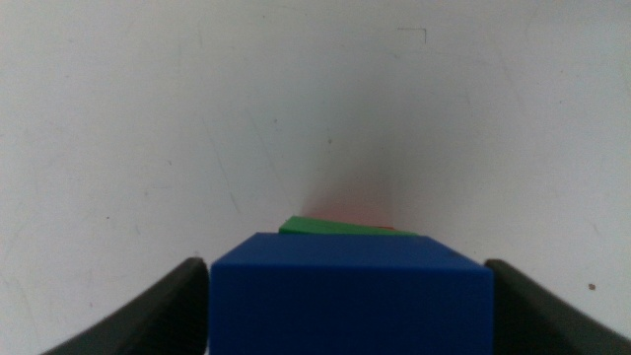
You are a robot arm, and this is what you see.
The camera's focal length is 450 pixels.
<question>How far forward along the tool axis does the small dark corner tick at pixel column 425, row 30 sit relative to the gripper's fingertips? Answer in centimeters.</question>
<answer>15.3</answer>
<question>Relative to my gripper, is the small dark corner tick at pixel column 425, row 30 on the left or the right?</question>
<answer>right</answer>
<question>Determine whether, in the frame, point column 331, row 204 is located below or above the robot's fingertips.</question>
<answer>above</answer>
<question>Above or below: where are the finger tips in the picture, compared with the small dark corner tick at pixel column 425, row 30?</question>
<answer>below</answer>
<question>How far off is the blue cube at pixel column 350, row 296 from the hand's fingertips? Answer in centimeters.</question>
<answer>1.7</answer>
